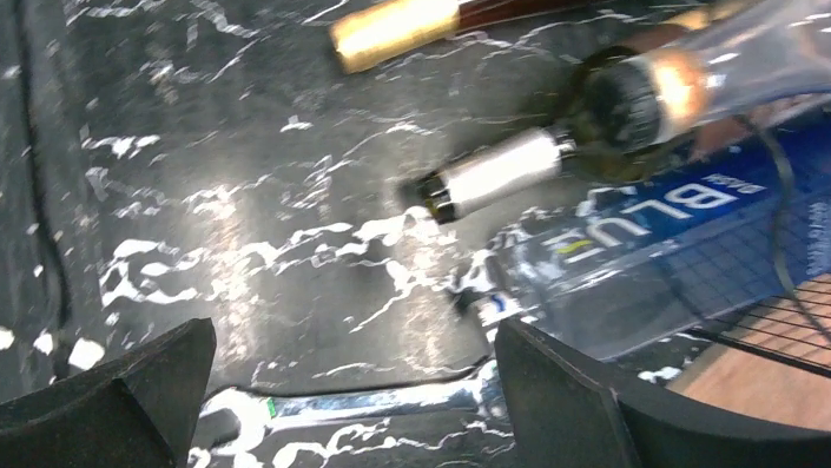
fingertip-to-bottle near (461, 1) distance (inches) = 7.9
